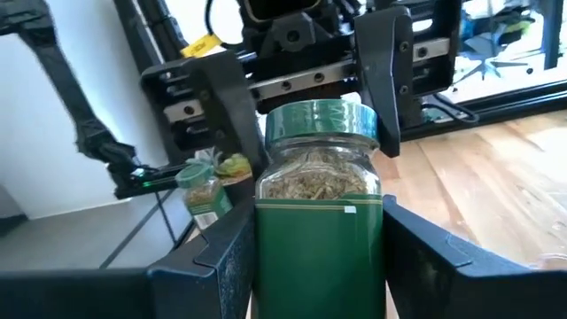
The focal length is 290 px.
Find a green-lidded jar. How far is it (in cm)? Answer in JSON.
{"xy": [320, 276], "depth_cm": 8.1}
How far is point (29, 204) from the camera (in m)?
2.85
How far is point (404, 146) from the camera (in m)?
0.47
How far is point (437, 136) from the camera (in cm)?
47.2
